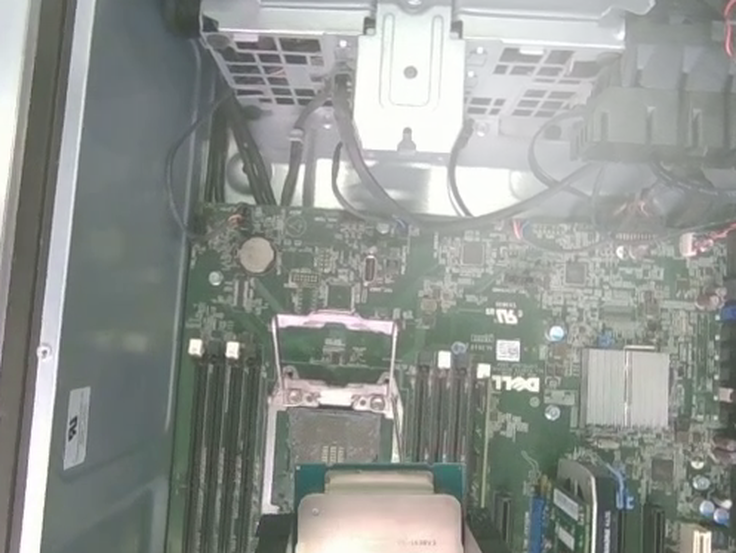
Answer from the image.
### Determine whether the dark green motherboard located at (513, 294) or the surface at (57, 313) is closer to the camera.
the surface at (57, 313)

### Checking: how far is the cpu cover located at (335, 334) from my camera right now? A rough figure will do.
~0.33 meters

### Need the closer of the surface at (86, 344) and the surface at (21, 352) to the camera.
the surface at (21, 352)

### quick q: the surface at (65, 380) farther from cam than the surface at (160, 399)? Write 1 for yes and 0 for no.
0

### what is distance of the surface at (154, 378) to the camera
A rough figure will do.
~0.30 meters

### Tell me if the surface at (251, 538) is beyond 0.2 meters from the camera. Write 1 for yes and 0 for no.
1

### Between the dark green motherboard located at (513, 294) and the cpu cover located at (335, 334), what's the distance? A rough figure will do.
~0.10 meters

